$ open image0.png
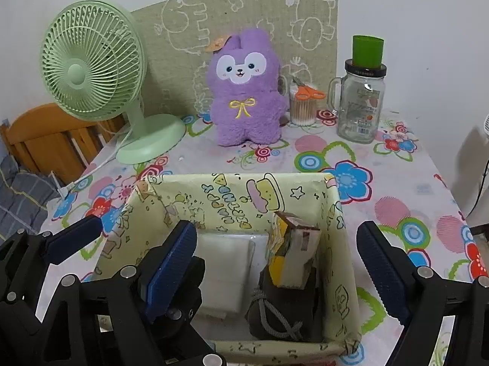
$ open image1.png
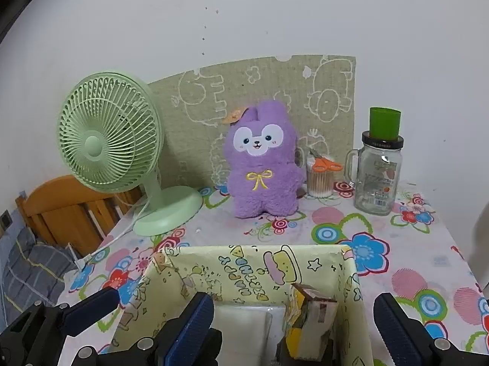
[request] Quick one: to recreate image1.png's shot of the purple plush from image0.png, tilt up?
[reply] Yes.
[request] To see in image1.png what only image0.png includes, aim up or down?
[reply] Down.
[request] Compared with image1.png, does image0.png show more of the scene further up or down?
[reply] Down.
